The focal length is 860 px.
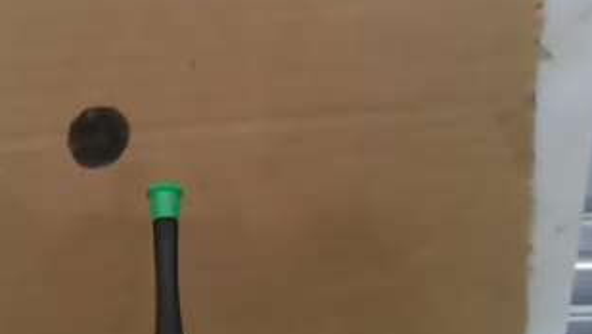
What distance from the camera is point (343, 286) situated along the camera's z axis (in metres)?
0.331

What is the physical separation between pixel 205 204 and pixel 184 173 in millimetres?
14

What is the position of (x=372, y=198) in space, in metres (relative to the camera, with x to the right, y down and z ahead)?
(0.028, 0.012, 0.323)

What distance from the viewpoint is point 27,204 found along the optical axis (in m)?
0.299

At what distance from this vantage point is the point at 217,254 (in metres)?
0.317

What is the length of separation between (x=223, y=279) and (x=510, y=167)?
0.113 meters

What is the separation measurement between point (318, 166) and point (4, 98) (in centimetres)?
11.3

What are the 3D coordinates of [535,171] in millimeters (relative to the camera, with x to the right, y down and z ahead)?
(88, 2, 337)

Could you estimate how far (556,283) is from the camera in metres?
0.353

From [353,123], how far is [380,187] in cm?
2.6

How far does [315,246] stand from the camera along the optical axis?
32.4 centimetres

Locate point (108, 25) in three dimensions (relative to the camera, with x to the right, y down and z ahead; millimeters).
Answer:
(-63, -48, 287)

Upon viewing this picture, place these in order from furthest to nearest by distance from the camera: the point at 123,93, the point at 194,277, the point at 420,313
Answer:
1. the point at 420,313
2. the point at 194,277
3. the point at 123,93

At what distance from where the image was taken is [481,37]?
1.029 feet

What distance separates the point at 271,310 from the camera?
1.074ft

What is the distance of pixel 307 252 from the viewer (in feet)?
1.062

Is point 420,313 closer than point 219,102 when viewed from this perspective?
No

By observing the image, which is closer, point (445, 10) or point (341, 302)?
point (445, 10)

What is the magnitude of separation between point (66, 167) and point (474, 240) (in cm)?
15.4

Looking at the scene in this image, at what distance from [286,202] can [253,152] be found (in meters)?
0.023

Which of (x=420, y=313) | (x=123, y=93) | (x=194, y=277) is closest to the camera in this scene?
(x=123, y=93)

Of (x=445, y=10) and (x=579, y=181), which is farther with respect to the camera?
(x=579, y=181)

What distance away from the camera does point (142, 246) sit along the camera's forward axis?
0.311 meters
